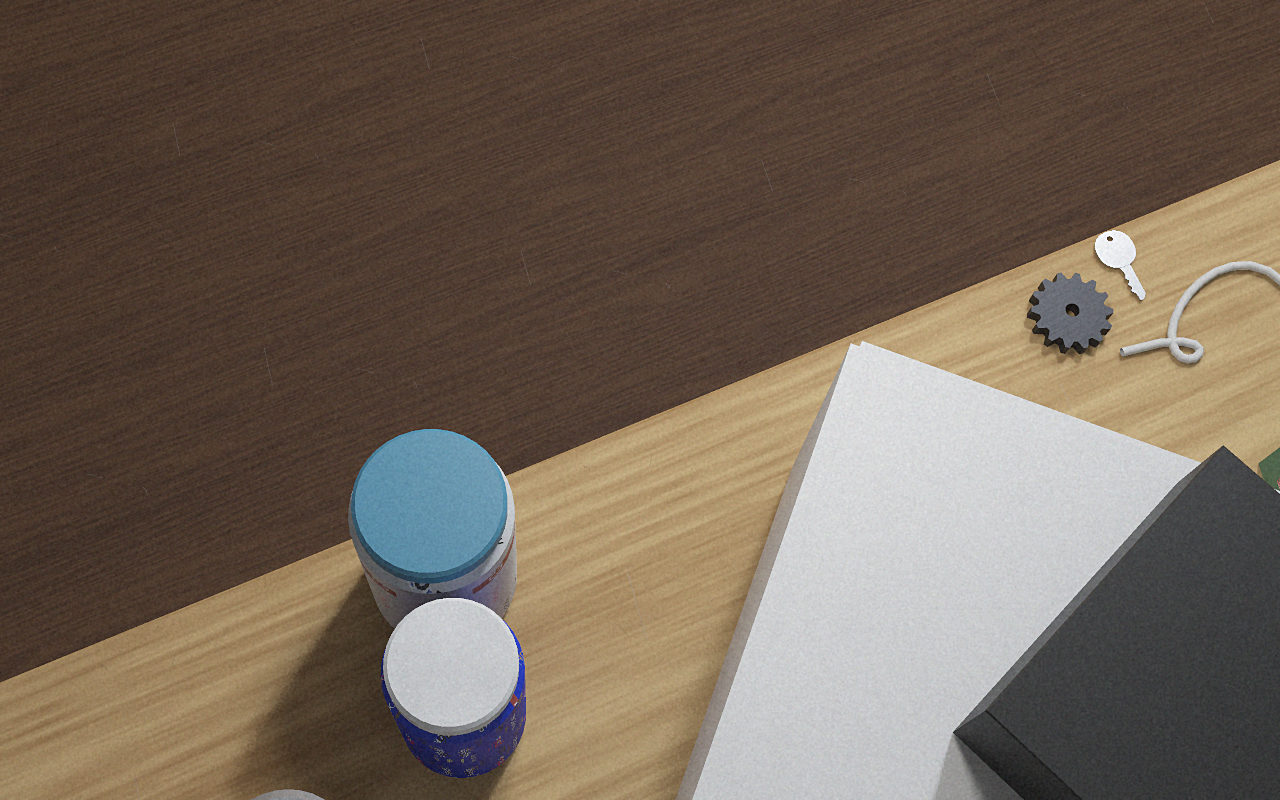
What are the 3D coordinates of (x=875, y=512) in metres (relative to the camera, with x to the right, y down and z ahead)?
(0.110, 0.052, 0.755)

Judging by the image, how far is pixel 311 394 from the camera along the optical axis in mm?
1819

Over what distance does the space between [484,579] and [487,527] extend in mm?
35

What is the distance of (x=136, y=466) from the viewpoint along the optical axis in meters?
1.777

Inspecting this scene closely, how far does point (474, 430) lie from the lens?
1.816 metres

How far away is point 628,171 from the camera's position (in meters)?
1.943

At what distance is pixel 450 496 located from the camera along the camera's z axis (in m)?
0.787

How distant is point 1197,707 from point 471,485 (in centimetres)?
34.5

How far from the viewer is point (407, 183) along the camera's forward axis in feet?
6.297

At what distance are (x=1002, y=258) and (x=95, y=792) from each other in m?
1.340

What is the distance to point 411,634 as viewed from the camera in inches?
30.10

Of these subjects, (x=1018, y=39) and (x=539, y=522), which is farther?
(x=1018, y=39)

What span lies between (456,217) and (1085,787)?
4.468 ft

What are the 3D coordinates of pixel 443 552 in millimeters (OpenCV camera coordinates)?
(-94, 73, 777)

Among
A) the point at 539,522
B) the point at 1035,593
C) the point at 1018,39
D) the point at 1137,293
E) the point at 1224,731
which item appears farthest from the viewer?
the point at 1018,39

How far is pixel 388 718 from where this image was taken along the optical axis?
0.895m

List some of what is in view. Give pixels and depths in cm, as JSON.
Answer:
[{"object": "key", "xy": [1119, 258], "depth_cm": 102.0}, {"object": "jar", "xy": [434, 524], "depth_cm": 78.1}]

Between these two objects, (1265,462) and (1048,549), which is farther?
(1265,462)
